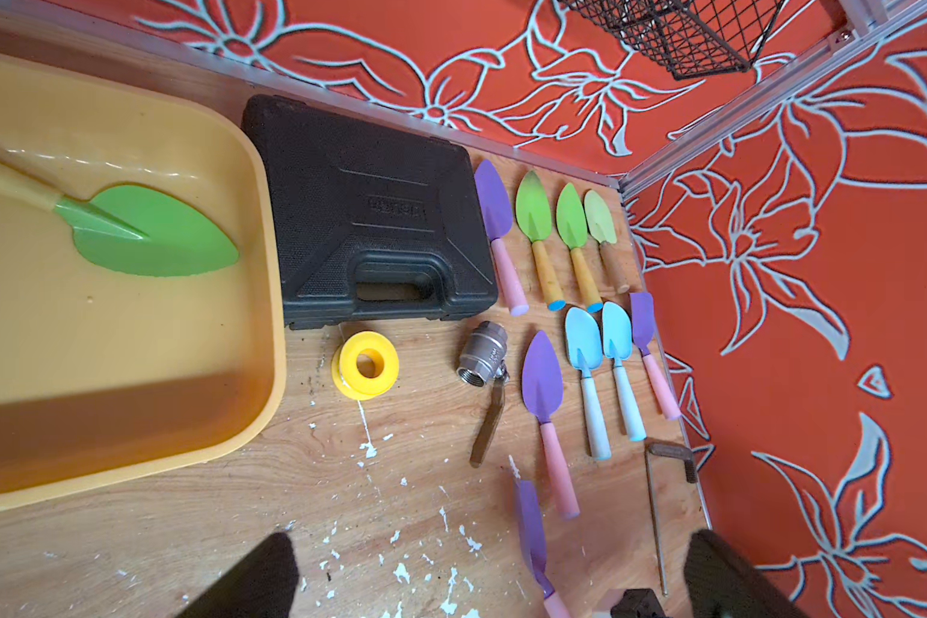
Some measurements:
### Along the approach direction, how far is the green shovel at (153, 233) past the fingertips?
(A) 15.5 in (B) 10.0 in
(B)

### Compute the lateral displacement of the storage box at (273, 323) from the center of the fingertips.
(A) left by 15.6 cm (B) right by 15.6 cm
(A)

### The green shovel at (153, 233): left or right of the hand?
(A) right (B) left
(B)

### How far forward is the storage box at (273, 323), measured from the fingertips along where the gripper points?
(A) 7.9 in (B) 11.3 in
(A)

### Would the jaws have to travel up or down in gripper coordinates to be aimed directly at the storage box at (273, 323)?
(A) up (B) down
(B)

